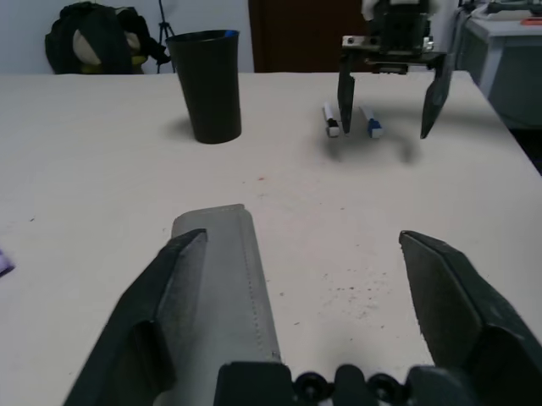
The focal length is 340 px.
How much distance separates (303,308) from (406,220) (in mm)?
113

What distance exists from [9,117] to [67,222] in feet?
1.38

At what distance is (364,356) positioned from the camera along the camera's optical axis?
6.60 inches

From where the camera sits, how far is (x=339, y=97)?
12.90 inches

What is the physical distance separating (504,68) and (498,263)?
179.5cm

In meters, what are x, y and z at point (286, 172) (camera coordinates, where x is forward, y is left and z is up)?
(0.330, -0.013, 0.033)

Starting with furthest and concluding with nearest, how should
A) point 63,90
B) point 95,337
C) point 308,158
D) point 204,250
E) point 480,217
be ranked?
point 63,90 > point 308,158 > point 480,217 > point 95,337 > point 204,250

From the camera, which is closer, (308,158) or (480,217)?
(480,217)

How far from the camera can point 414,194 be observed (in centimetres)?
28.1

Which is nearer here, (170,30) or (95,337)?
(95,337)

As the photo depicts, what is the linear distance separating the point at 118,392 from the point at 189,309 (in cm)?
3.3

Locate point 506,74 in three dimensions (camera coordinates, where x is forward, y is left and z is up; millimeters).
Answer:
(1578, -1113, 633)

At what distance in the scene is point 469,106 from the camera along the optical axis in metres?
0.43

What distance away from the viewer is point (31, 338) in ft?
0.63

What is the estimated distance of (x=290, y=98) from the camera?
525mm

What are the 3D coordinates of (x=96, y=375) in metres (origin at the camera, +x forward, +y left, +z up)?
(0.061, 0.033, -0.032)

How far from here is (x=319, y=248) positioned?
0.24m

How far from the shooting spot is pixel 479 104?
43.7 centimetres

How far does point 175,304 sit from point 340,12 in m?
2.12

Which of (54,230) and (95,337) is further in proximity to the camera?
(54,230)

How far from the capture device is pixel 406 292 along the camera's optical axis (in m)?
0.20

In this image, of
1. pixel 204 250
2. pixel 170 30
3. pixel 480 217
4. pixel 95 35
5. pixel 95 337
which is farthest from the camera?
pixel 170 30

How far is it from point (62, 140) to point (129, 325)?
0.47 m
